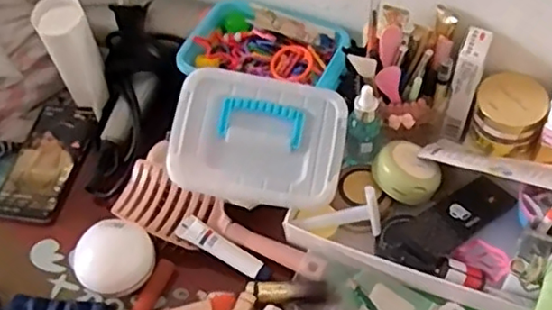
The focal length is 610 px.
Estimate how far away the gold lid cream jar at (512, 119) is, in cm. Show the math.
Endpoints: (518, 72), (499, 156)
Actual size ≈ 9.4 cm
Size in pixels = √((518 - 499)² + (156 - 72)²) = 86 px
Depth = focal length · actual size / size in pixels = 610 · 9.4 / 86 = 66.7 cm
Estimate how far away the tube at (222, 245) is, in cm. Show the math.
Endpoints: (179, 223), (271, 275)
Actual size ≈ 10.8 cm
Size in pixels = √((271 - 179)² + (275 - 223)²) = 106 px
Depth = focal length · actual size / size in pixels = 610 · 10.8 / 106 = 62.2 cm
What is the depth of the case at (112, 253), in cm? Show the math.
Endpoints: (69, 258), (155, 258)
Actual size ≈ 8.6 cm
Size in pixels = 155 - 69 = 86 px
Depth = focal length · actual size / size in pixels = 610 · 8.6 / 86 = 61.0 cm
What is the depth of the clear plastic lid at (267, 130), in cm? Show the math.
Endpoints: (172, 124), (343, 157)
Actual size ≈ 17.7 cm
Size in pixels = √((343 - 172)² + (157 - 124)²) = 174 px
Depth = focal length · actual size / size in pixels = 610 · 17.7 / 174 = 62.1 cm
